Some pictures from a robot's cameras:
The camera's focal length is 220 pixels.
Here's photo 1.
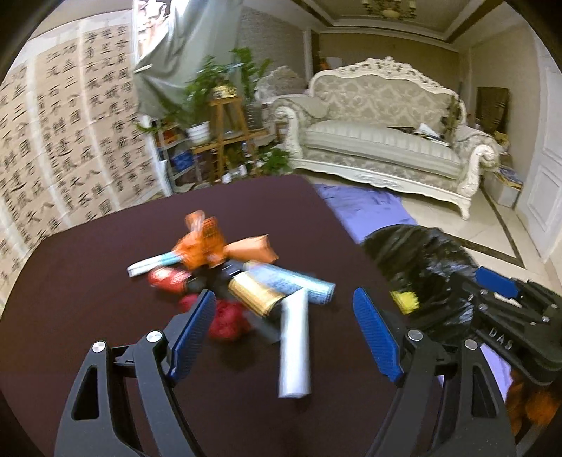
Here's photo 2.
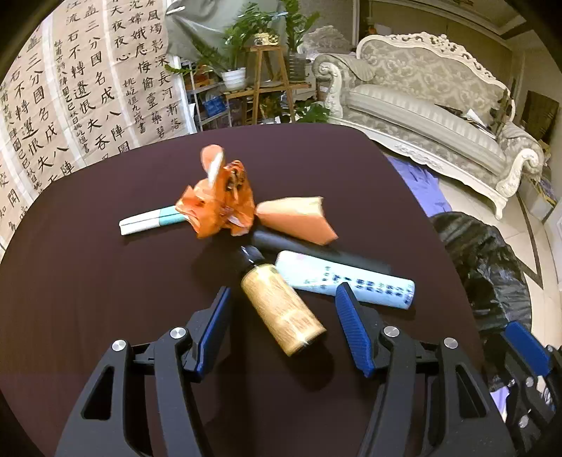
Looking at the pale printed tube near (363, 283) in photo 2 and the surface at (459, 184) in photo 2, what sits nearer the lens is the pale printed tube near (363, 283) in photo 2.
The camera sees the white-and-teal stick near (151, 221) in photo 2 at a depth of 165mm.
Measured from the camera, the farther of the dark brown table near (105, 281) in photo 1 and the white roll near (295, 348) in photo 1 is the dark brown table.
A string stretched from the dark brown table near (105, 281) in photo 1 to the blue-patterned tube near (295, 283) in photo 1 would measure 258mm.
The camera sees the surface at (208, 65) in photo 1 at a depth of 988mm.
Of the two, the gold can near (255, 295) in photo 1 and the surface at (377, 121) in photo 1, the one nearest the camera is the gold can near (255, 295) in photo 1.
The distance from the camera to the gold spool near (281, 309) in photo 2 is 103mm.
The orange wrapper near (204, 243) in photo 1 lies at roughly 204mm from the camera.
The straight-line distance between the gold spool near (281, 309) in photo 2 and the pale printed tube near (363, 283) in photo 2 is 51mm.
